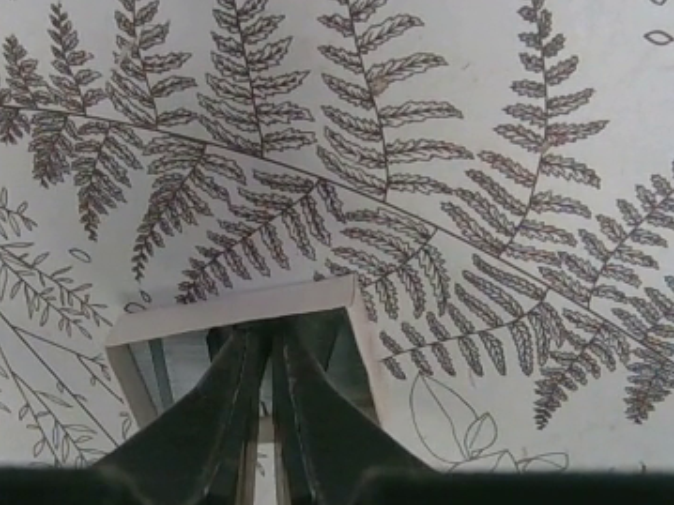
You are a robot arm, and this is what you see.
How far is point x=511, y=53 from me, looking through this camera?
13 centimetres
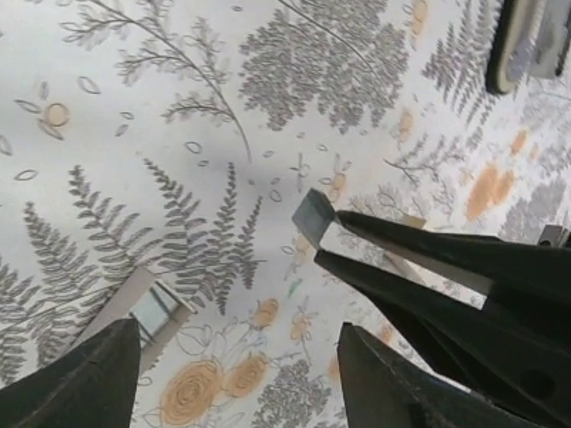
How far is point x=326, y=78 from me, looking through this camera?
27 centimetres
